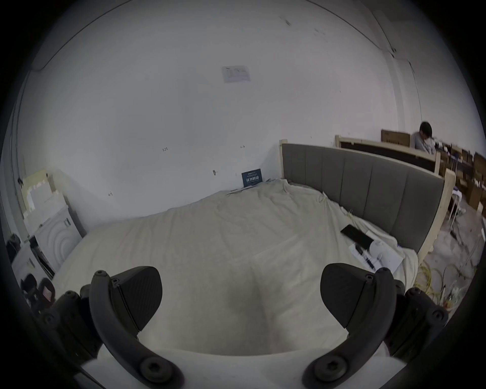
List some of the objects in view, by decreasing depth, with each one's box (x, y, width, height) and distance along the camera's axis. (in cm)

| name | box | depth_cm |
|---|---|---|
| dark blue sign card | [242, 169, 20, 18] | 126.7 |
| black smartphone | [341, 224, 32, 26] | 41.9 |

